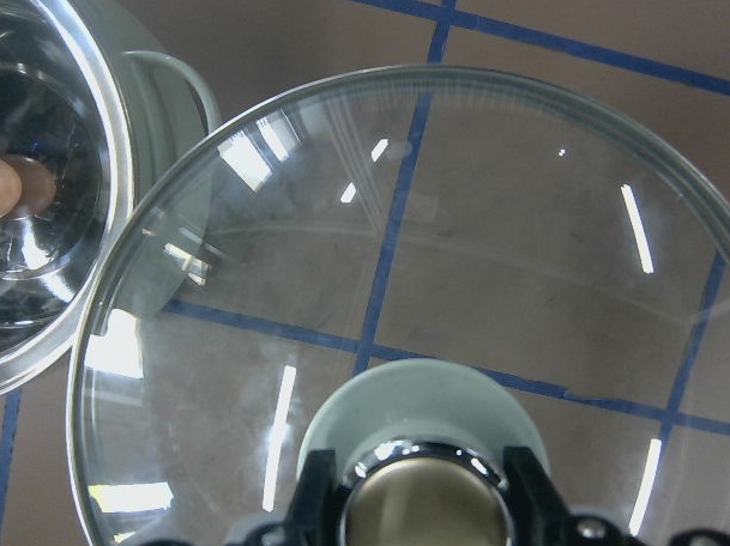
Is the spot at pixel (x=296, y=121) further away from the camera than the spot at pixel (x=555, y=291)? Answer: Nope
Is the spot at pixel (x=644, y=321) out past 600 mm from the camera? Answer: Nope
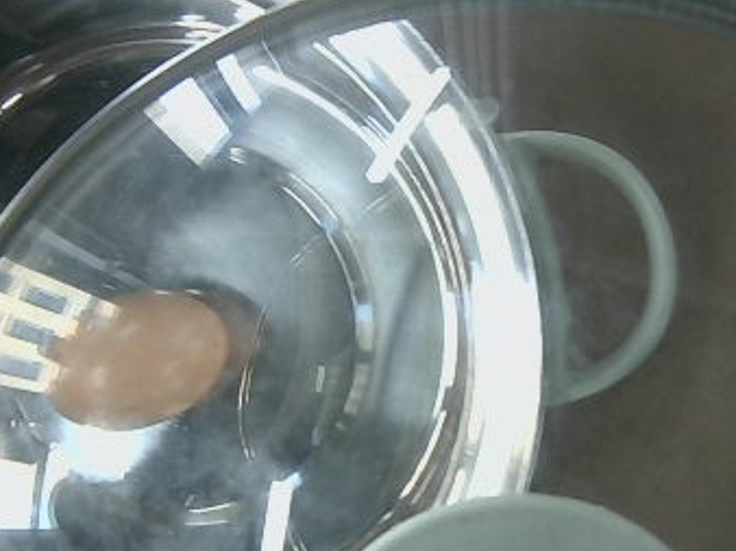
Is the spot at pixel (x=229, y=462) further away from the camera than the spot at pixel (x=214, y=42)? Answer: Yep
Is the spot at pixel (x=127, y=157) out past 100 mm from the camera? Answer: Yep
